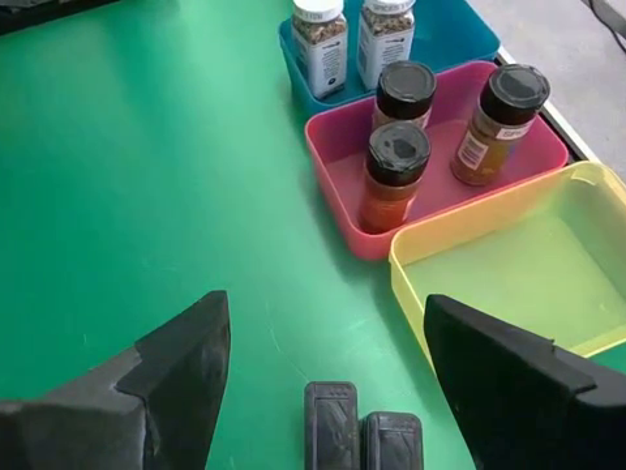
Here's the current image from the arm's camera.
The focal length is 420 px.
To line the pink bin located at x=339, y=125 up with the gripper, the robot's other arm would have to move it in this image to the left.
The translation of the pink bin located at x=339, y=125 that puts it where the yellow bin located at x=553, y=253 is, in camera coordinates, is 0.18 meters right, 0.12 meters down and 0.02 meters back.
